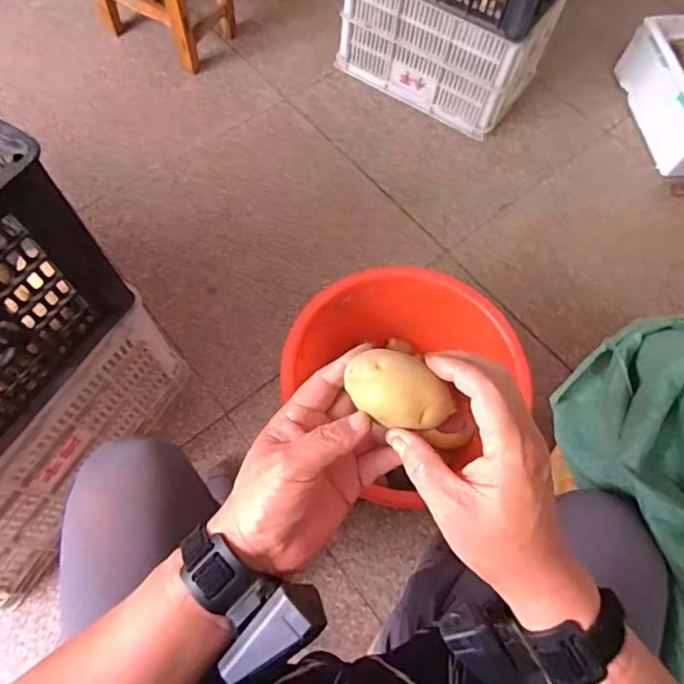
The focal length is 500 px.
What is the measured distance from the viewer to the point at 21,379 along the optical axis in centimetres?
61.3

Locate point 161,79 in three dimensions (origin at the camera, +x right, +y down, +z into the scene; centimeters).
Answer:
(-48.4, -70.2, 130.7)

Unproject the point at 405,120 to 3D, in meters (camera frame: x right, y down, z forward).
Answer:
(0.168, -0.594, 1.335)

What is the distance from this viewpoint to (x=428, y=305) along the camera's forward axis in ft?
2.529

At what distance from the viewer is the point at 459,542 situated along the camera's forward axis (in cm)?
30.4

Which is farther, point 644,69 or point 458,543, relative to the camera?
point 644,69

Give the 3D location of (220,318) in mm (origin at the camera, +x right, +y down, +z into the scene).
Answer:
(-258, -50, 1050)

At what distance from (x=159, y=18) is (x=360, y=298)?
3.633ft

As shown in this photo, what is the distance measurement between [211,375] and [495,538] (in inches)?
31.16

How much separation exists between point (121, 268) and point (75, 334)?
1.500 feet

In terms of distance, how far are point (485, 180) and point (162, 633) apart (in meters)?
1.219

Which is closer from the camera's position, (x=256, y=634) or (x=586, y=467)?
(x=256, y=634)

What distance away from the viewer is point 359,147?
1.276 meters

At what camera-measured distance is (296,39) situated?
1.402m

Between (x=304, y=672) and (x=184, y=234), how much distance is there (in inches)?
36.99

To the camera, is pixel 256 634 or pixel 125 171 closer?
pixel 256 634

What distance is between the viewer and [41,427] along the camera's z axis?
65.3cm

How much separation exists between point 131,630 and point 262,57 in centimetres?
144.9

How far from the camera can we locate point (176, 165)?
1.201m

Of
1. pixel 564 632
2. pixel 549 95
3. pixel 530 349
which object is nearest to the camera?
pixel 564 632

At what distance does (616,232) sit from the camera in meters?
1.248

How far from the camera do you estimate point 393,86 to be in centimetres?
134.1

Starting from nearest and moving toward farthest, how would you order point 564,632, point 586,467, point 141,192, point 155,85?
point 564,632 < point 586,467 < point 141,192 < point 155,85
